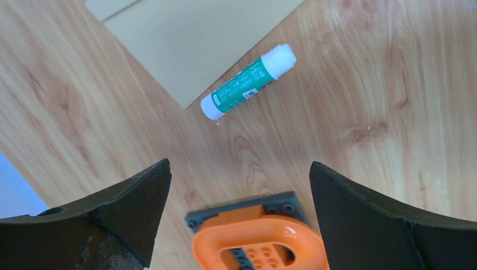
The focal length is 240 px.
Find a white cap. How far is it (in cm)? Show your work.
Pixel: (279, 59)
Opposite edges: (266, 69), (292, 52)
Span in the image = sqrt((292 - 266)^2 + (69 - 52)^2) = 31 px
Physical span: about 2.0 cm
Distance = focal length * physical span / span in the image = 240 * 2.0 / 31 = 15.5 cm
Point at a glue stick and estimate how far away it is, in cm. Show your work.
Pixel: (264, 71)
Opposite edges: (203, 112), (292, 51)
Span in the image = sqrt((292 - 203)^2 + (112 - 51)^2) = 108 px
Physical span: about 7.8 cm
Distance = focal length * physical span / span in the image = 240 * 7.8 / 108 = 17.3 cm
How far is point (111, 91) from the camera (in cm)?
22.4
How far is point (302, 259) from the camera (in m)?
0.22
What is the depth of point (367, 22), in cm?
15.0
